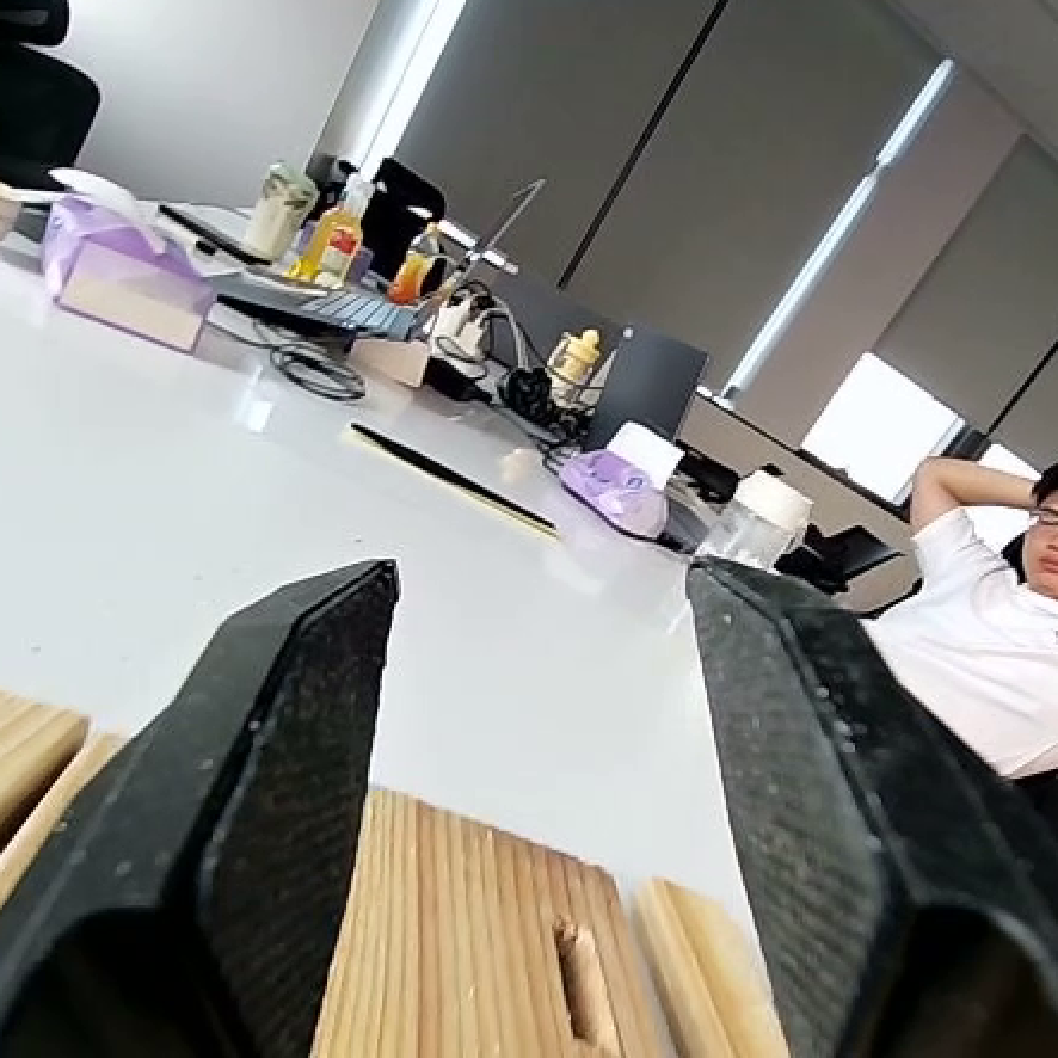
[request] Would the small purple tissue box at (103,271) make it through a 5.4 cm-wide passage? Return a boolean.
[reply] False
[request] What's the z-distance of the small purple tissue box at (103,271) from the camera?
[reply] Depth: 20.4 in.
